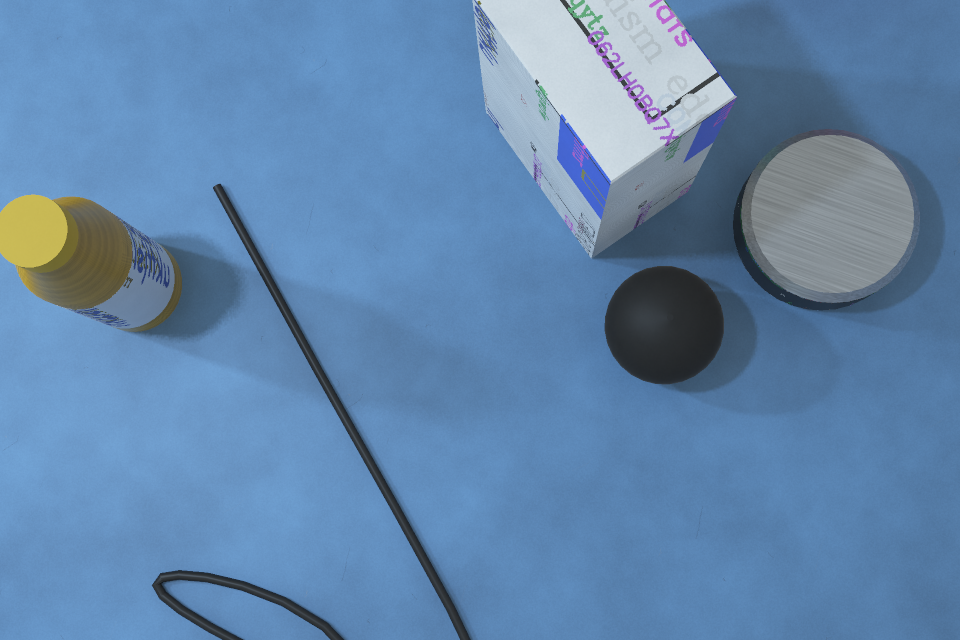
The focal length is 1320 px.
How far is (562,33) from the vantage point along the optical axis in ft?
1.673

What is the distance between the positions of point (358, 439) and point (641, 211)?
0.585 ft

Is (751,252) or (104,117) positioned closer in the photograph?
(751,252)

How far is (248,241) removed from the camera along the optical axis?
66.7cm

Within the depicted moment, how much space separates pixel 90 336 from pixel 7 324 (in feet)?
0.143

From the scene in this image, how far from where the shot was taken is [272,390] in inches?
26.06

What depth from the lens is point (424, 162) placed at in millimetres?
674

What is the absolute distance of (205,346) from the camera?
0.666 metres

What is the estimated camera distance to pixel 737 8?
2.224 ft

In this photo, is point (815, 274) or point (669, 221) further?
point (669, 221)

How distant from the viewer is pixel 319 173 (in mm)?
675

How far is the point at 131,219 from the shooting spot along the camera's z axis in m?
0.676

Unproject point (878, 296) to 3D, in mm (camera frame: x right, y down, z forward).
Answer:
(199, -12, 656)

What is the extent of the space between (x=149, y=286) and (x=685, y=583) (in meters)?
0.295

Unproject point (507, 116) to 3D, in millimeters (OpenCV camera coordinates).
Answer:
(13, -96, 622)

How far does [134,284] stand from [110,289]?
2.2cm

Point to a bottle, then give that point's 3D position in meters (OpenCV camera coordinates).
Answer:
(90,261), at (-0.165, -0.025, 0.556)

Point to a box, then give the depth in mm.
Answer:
(600, 105), 506 mm
